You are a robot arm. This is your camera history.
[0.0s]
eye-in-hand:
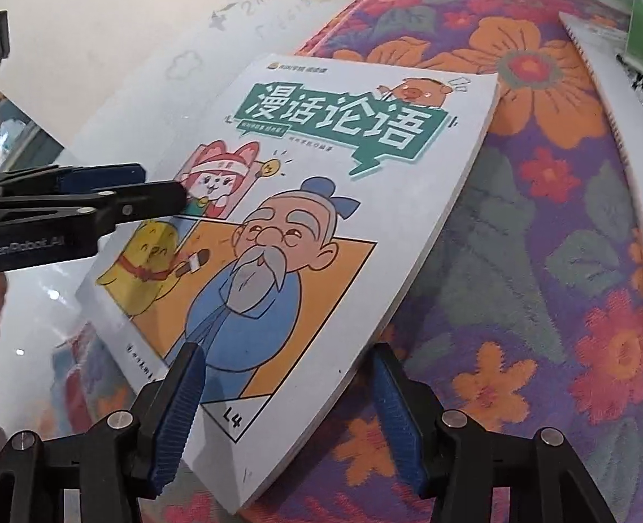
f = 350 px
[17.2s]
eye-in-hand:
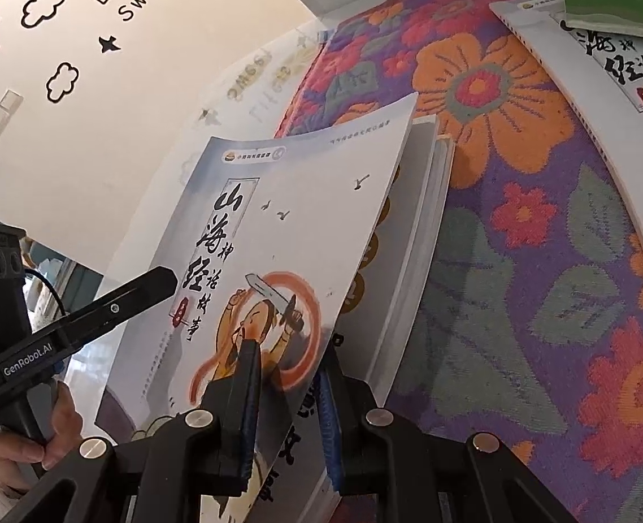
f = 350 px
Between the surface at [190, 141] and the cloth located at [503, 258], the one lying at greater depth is the surface at [190, 141].
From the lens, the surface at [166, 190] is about 0.437 metres away.
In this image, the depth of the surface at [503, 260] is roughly 0.120 metres.
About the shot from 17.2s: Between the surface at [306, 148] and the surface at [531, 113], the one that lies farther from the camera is the surface at [306, 148].
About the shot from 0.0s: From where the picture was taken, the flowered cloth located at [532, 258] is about 0.118 metres away.
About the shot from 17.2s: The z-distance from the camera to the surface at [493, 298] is 0.116 metres.
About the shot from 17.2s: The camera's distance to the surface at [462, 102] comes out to 0.165 metres.
